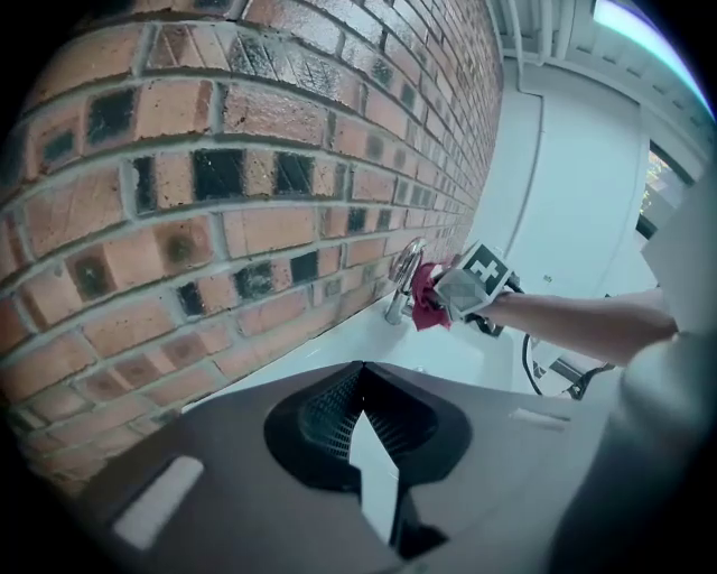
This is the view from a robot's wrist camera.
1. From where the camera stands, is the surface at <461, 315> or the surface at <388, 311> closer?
the surface at <461, 315>
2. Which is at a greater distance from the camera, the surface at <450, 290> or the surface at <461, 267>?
the surface at <450, 290>
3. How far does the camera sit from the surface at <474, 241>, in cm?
132.0 centimetres
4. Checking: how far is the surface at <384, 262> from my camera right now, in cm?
40.6 centimetres
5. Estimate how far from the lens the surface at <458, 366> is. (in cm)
45.1 centimetres
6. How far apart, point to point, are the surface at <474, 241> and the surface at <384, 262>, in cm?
136.1 centimetres
